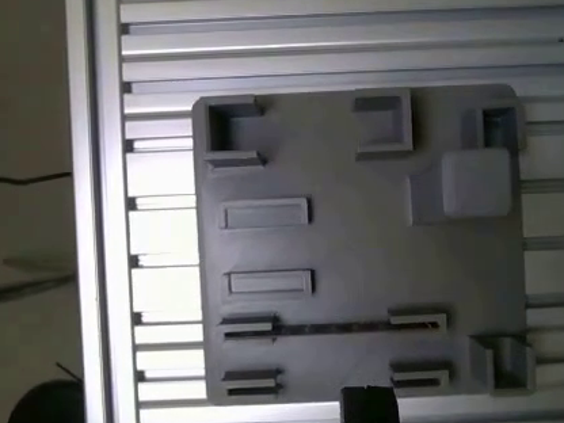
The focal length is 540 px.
Q: Find the distance between the spot at (403,216) and the camera. In m, please. Roughly is fine.
A: Around 0.35 metres.
Q: If I'm looking through this camera, how far away is the spot at (95,156) in m? Roughly is fine.
A: Around 0.38 metres.
Q: Tell me the distance from the camera to the spot at (155,217). In m, please. Roughly is fine.
A: Around 0.37 metres.
Q: What is the depth value of the spot at (269,10) in m? Roughly is fine.
A: Around 0.37 metres.
Q: Distance, the spot at (434,105) to the spot at (403,216) in m? Roughly is fine.
A: Around 0.08 metres.
Q: how far away is the spot at (529,213) from the camera in this shot
In m, please. Roughly is fine.
A: Around 0.35 metres.
